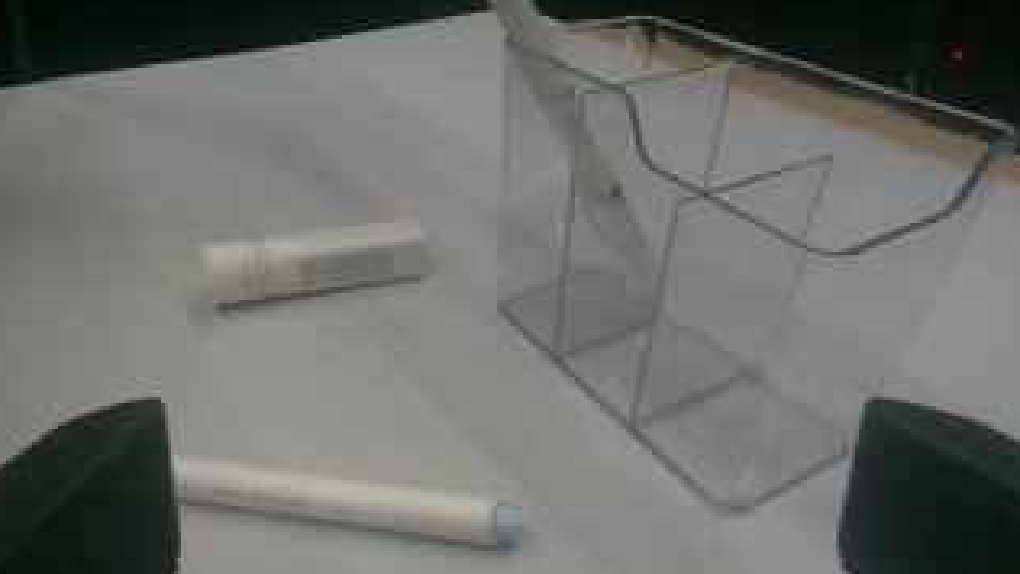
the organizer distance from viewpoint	19.0cm
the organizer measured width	12.9cm
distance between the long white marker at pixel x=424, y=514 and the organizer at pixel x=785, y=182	13.3cm
